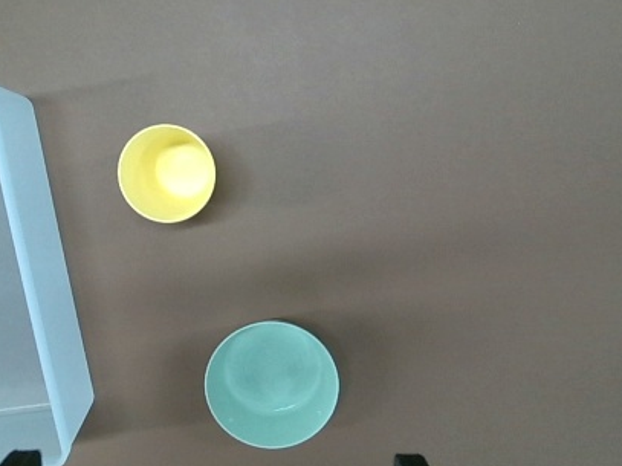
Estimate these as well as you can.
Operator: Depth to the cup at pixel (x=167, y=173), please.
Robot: roughly 51.6 centimetres
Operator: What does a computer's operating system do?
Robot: It manages the computer's hardware and lets other programs run on it.
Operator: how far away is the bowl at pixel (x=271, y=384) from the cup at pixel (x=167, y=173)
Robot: roughly 21.7 centimetres
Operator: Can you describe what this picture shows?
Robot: The camera looks down on a plain grey-brown surface holding a small yellow cup and a teal bowl, both apparently empty. Part of a pale blue bin or tray shows along one side, and small dark tips poke in at the bottom edge.
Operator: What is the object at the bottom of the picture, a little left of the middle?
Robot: It is a round teal bowl.
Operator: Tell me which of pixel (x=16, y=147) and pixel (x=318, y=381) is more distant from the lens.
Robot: pixel (x=318, y=381)
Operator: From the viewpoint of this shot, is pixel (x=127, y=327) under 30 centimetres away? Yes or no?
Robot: no
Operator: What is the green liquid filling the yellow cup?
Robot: There is no green liquid in the yellow cup, which looks empty.
